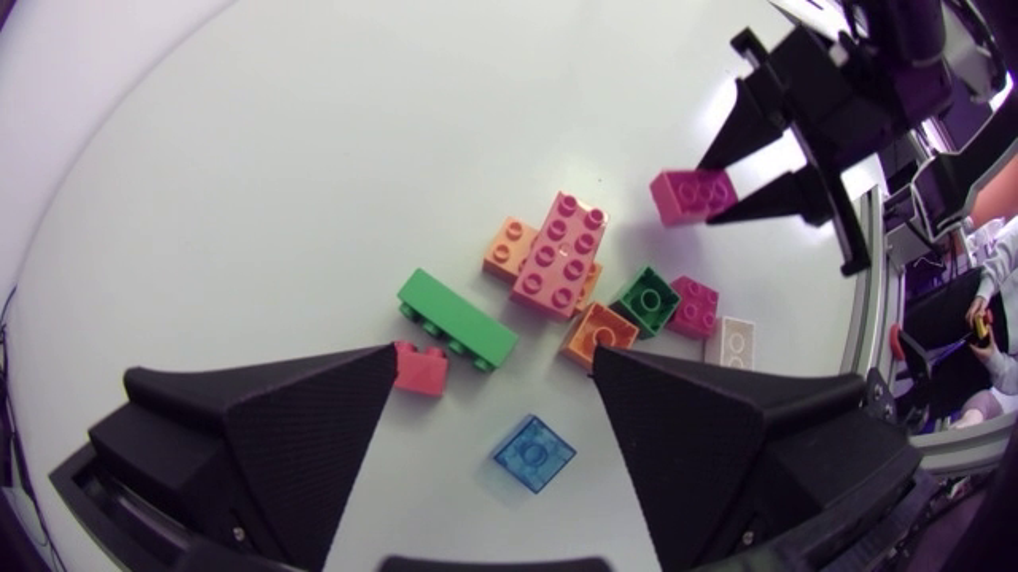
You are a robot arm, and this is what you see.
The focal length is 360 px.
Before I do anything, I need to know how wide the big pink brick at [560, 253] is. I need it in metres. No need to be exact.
roughly 0.03 metres

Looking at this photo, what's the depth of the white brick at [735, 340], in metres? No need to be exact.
roughly 0.19 metres

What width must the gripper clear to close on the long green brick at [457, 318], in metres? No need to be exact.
roughly 0.02 metres

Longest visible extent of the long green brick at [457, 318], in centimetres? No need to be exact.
roughly 6 centimetres

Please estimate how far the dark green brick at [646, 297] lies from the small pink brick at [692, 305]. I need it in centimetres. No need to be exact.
roughly 3 centimetres

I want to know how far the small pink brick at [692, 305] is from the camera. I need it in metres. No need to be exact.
roughly 0.20 metres

